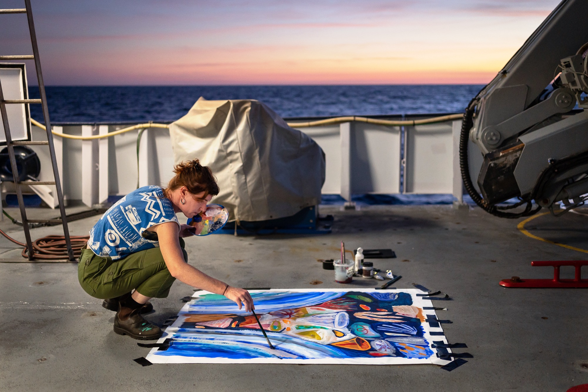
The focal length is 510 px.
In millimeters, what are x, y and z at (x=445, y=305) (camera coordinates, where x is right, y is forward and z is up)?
(1027, 3451, -743)

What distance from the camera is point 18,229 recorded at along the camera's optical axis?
5945 millimetres

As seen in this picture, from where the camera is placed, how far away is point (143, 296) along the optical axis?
10.1 feet

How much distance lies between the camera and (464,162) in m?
4.57

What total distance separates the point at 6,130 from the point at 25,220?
2.62 ft

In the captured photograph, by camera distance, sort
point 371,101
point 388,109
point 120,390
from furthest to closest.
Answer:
point 371,101 → point 388,109 → point 120,390

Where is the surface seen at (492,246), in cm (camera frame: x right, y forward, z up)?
(191, 489, -49)

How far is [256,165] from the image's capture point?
200 inches

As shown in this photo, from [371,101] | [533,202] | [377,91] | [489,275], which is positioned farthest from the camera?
[377,91]

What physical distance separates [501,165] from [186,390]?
3077 mm

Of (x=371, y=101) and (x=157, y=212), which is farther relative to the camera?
(x=371, y=101)

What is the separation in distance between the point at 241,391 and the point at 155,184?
511 centimetres

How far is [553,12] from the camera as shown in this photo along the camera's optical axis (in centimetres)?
412

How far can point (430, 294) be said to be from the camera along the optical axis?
3.65 m

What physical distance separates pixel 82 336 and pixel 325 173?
4.51m

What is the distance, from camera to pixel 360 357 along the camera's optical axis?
2.71 m

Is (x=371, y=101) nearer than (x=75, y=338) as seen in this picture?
No

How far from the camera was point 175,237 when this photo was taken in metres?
2.65

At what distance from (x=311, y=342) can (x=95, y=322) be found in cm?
143

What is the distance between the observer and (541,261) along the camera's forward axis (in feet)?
13.8

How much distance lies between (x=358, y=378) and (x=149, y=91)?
78.8 meters

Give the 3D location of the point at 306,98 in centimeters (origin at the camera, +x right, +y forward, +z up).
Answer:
(154, 6278, 1211)

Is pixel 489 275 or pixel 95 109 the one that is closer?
pixel 489 275
